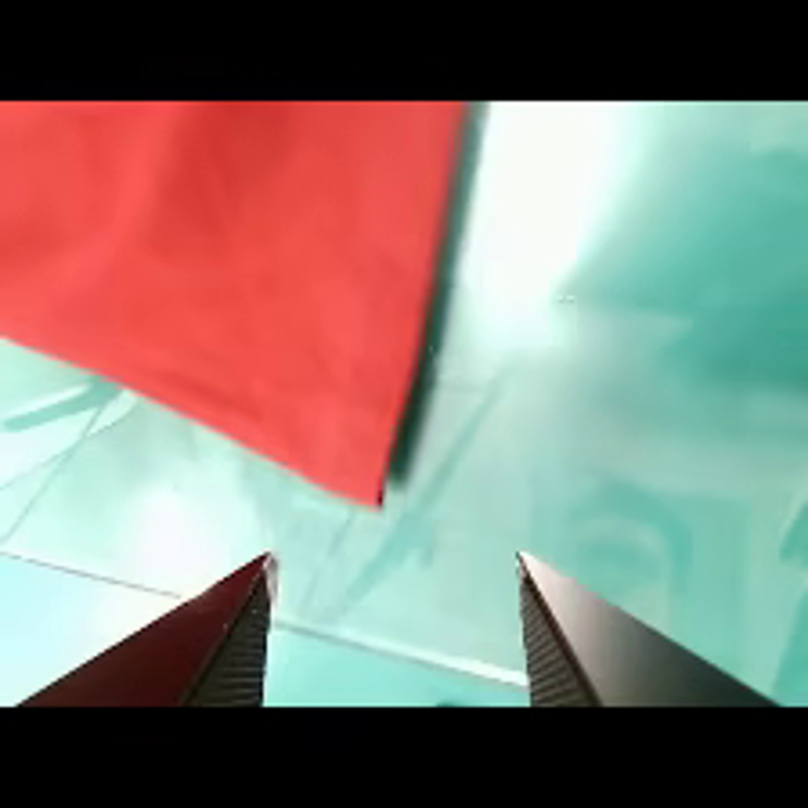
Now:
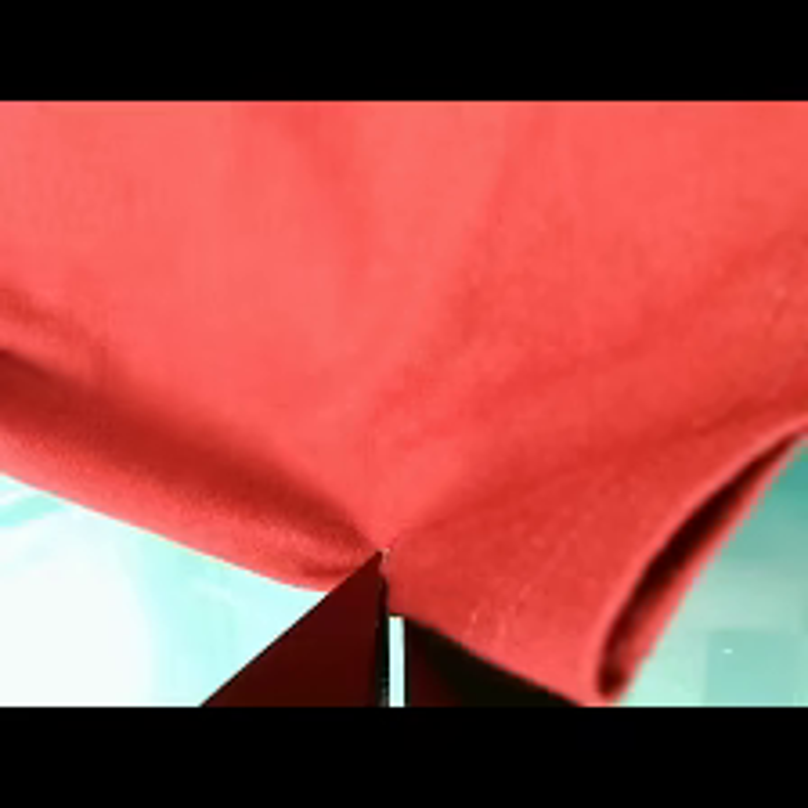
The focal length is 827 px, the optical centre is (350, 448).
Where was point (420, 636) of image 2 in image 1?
on the gripper
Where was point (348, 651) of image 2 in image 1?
on the gripper
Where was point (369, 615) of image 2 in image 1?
on the gripper
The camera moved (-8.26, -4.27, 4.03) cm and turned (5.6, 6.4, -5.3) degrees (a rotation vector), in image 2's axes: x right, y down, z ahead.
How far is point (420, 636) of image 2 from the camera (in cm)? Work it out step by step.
Same point in image 1: it moves with the camera, so can't triangulate
Depth by eye ≈ 12.6 cm
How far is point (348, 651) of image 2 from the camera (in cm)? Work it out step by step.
Same point in image 1: it moves with the camera, so can't triangulate
Depth by eye ≈ 12.1 cm
